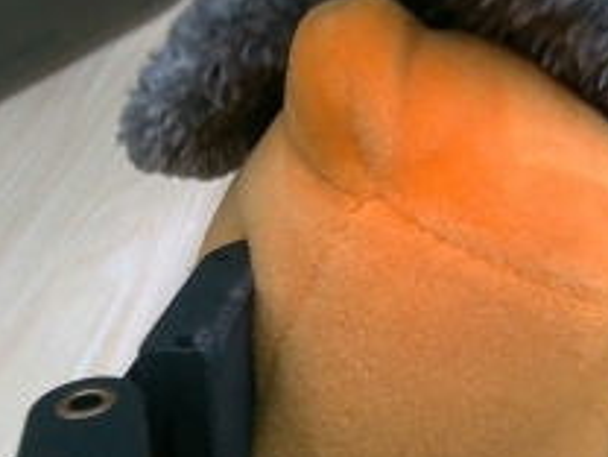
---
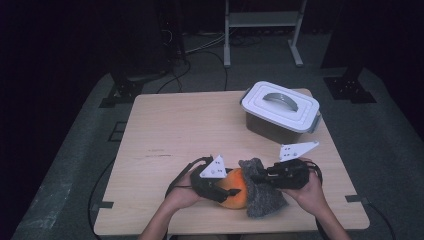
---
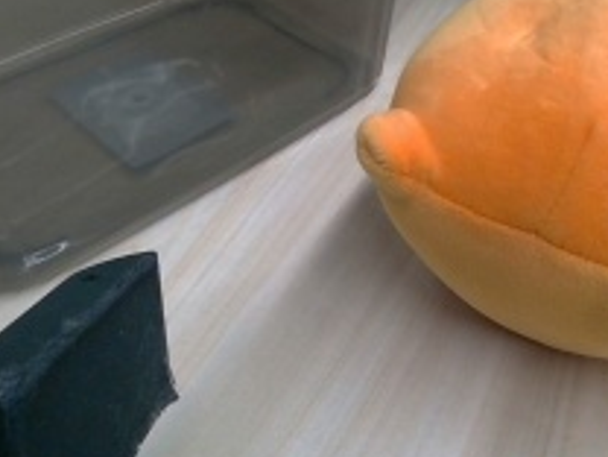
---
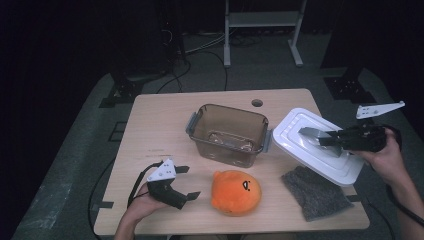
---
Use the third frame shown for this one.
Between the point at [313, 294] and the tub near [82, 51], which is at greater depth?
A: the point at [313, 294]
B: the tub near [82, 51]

A

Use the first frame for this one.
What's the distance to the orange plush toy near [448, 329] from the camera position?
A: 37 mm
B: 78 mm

B

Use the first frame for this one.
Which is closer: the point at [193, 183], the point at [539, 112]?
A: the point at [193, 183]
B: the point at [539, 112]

B

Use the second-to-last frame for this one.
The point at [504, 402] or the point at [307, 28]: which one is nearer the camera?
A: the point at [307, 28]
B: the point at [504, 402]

B

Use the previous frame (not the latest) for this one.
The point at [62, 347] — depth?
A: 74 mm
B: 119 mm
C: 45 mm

A

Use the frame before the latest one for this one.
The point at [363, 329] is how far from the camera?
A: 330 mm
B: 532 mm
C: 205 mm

C

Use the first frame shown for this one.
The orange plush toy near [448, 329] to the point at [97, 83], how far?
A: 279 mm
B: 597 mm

A

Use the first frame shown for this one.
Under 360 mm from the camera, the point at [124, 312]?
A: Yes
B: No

A

